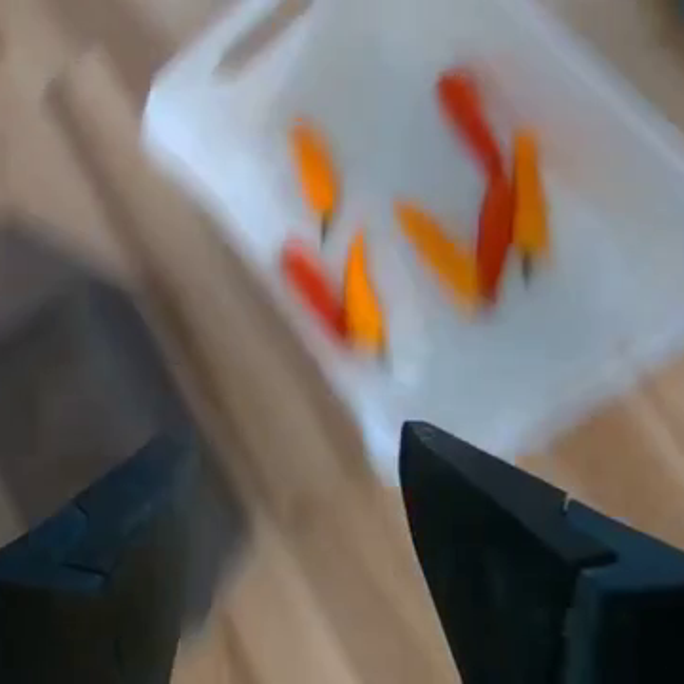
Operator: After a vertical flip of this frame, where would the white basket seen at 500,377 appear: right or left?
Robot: right
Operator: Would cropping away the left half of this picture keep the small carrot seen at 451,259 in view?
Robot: yes
